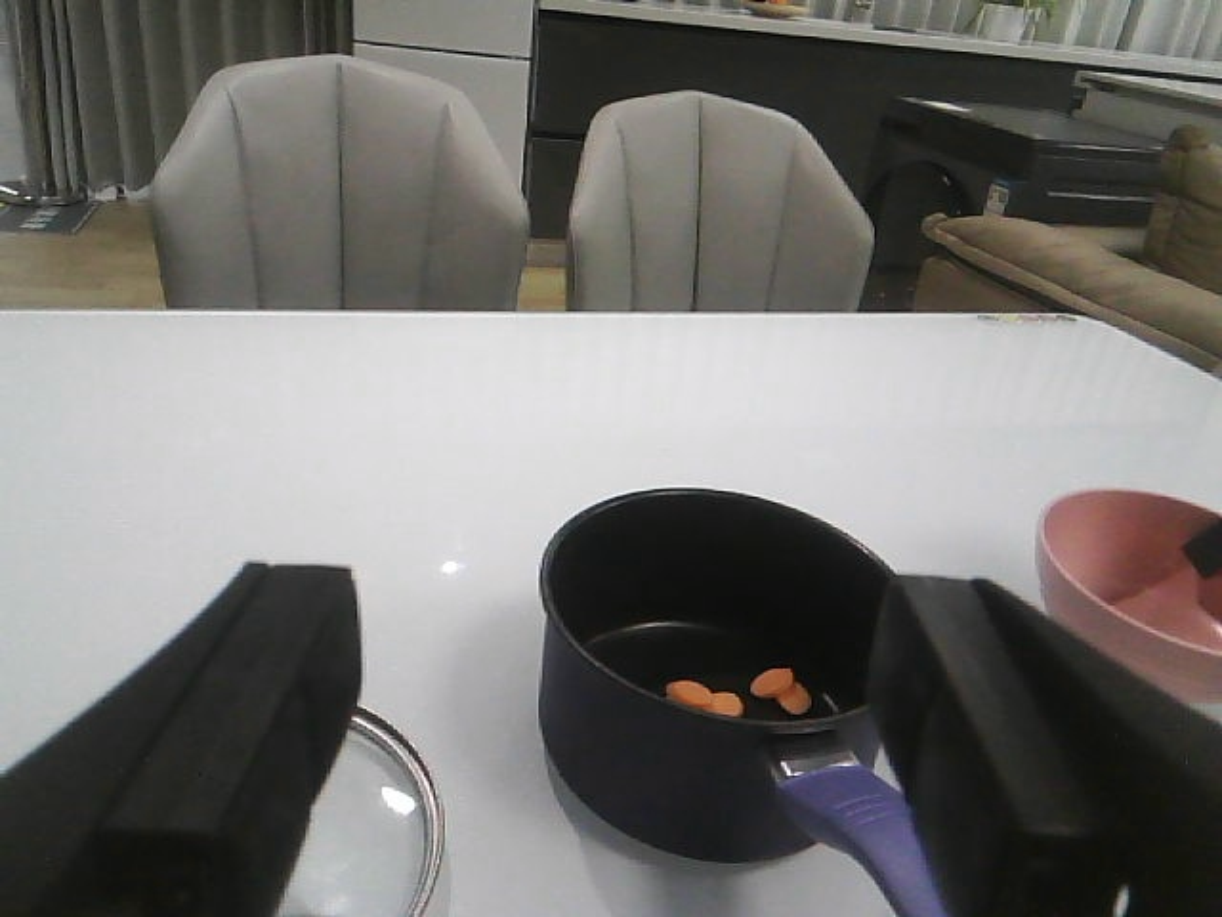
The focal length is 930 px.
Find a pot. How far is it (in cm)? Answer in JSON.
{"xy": [715, 587], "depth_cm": 50.9}
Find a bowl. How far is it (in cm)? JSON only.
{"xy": [1121, 583], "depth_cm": 51.8}
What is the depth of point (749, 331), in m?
0.985
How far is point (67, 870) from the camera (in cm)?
6.2
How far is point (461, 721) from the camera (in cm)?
44.8
